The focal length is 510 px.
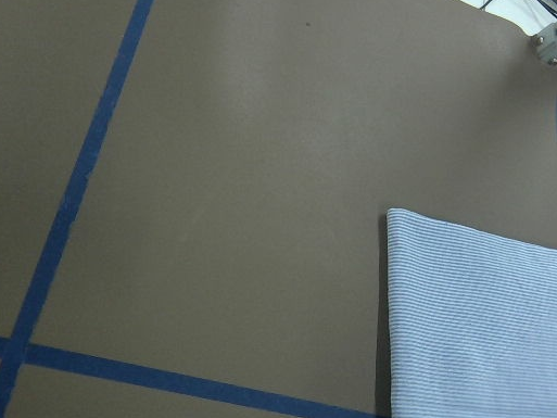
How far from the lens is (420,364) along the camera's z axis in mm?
325

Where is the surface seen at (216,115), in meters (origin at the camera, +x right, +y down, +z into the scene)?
(-0.042, -0.063, 0.340)

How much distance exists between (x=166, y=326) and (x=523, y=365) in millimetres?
254

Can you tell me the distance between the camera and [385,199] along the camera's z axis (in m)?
0.37

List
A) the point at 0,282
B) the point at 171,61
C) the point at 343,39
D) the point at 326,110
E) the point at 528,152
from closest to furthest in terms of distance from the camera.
the point at 0,282 → the point at 171,61 → the point at 326,110 → the point at 343,39 → the point at 528,152

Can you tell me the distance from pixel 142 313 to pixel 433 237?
0.712 ft

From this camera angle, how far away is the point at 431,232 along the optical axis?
0.38 m

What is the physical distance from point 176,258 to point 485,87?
0.34m

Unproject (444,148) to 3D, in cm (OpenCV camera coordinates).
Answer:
(13.7, -5.0, 41.7)

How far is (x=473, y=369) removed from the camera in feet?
1.11

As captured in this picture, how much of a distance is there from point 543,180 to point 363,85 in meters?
0.19

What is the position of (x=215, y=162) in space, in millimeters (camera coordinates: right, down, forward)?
(-41, -30, 327)

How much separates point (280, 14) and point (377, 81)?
94mm

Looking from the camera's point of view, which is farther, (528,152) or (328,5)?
(528,152)

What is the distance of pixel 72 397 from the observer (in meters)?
0.25

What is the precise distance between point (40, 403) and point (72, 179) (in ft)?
0.39

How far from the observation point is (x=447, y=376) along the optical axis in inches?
12.98

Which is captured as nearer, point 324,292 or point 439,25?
point 324,292

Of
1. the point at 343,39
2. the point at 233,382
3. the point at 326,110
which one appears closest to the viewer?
the point at 233,382

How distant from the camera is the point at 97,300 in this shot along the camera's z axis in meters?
0.27

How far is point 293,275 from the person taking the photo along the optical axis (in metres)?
0.32

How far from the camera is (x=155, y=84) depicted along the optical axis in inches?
12.97

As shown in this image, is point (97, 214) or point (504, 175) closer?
point (97, 214)
